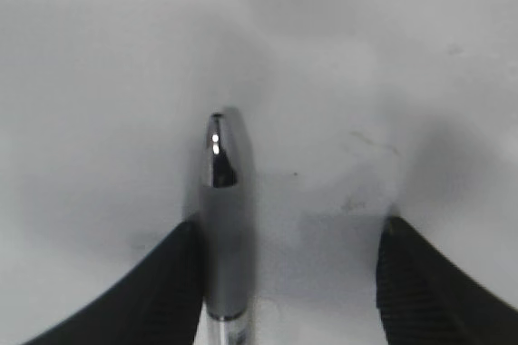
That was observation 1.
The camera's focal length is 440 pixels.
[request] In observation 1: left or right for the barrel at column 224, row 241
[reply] Left
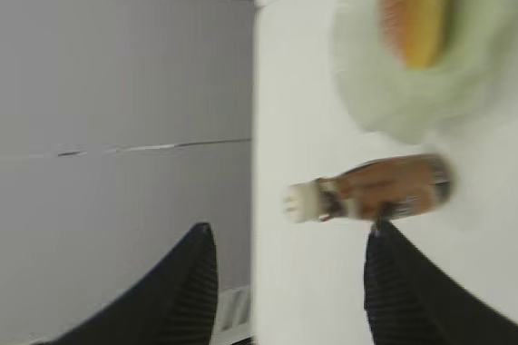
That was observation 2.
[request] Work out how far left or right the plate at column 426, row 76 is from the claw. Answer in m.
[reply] 0.141 meters right
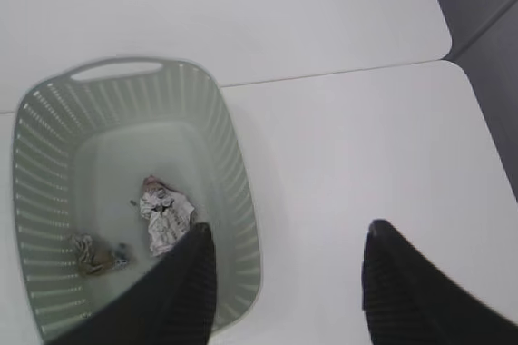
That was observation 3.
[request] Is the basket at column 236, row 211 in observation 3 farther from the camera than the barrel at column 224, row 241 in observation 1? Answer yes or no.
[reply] Yes
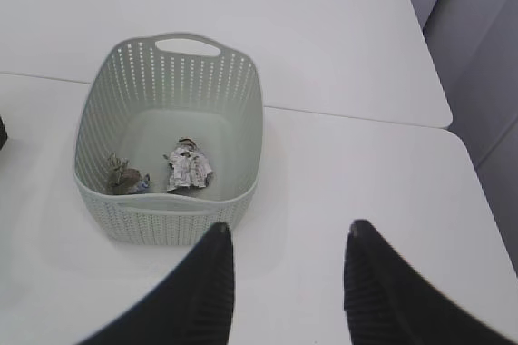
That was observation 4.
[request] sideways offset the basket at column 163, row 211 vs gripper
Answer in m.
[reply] 0.096 meters left
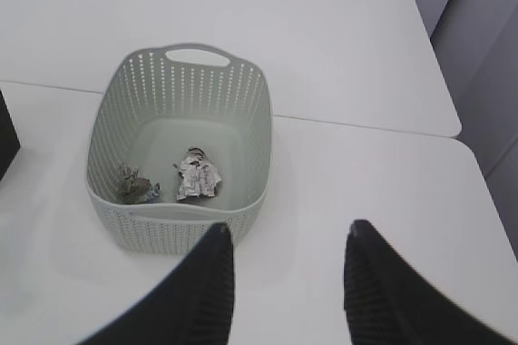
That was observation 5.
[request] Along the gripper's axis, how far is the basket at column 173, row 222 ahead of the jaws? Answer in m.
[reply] 0.204 meters
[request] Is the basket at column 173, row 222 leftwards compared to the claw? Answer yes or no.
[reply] Yes
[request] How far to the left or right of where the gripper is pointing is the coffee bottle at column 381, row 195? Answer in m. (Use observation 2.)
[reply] 0.086 meters right
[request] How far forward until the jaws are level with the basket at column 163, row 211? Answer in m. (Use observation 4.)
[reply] 0.205 meters
